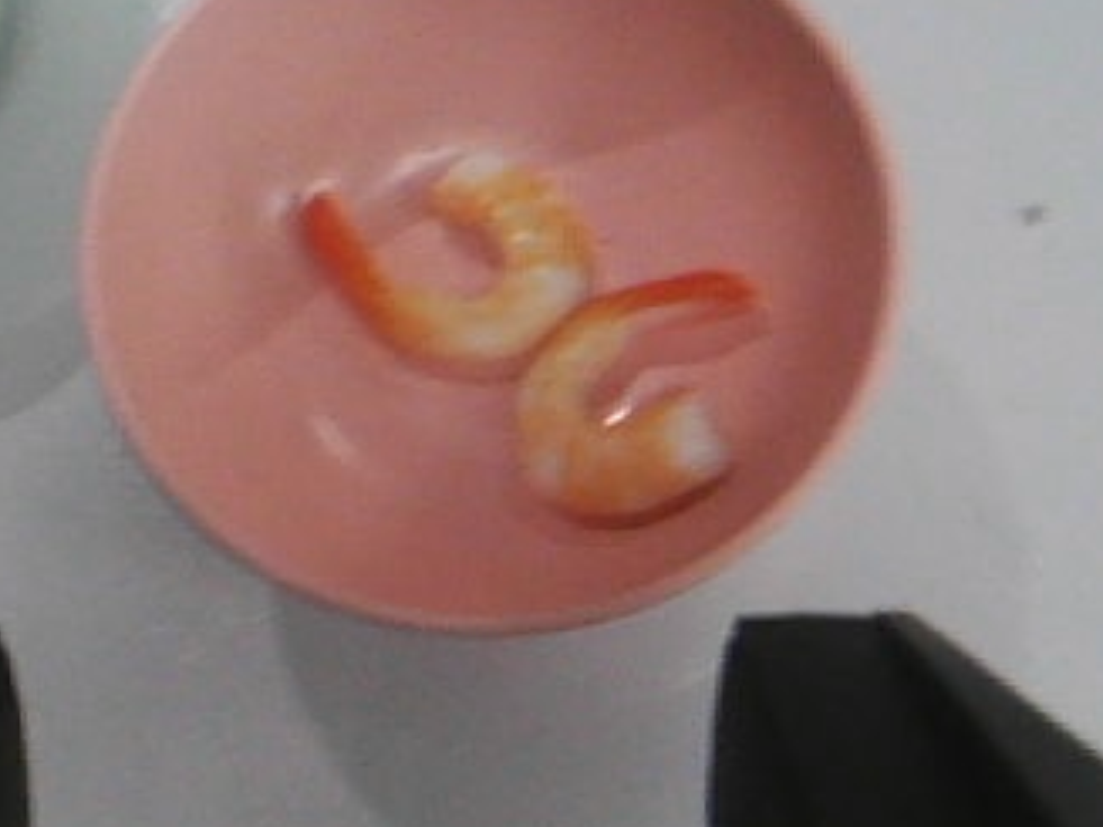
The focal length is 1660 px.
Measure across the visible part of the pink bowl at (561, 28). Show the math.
True size ≈ 13.1 cm
Edges: (86, 254), (892, 254)
Size in the image = 892 - 86 = 806 px
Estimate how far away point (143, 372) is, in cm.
28.1
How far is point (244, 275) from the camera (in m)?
0.32
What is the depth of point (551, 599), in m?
0.26
